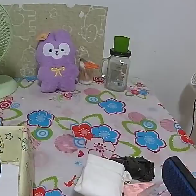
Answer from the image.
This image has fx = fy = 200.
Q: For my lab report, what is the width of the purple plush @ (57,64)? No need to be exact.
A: 5 in
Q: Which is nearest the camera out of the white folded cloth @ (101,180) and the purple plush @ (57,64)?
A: the white folded cloth
